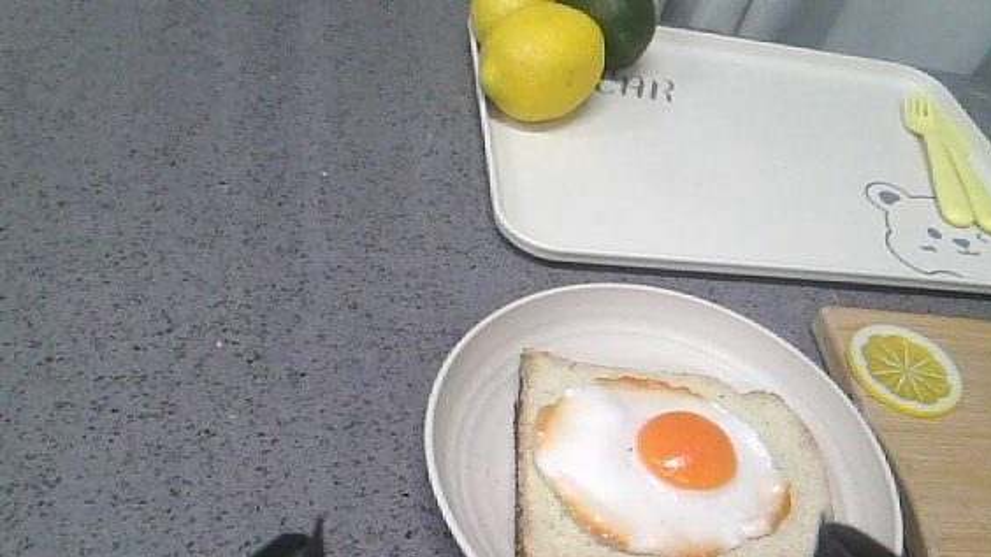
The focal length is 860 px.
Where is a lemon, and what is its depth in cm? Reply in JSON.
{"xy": [900, 364], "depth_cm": 43.5}
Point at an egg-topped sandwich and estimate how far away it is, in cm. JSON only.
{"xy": [661, 478], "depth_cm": 34.2}
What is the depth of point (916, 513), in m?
0.375
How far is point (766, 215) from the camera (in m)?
0.527
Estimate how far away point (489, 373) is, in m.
0.379
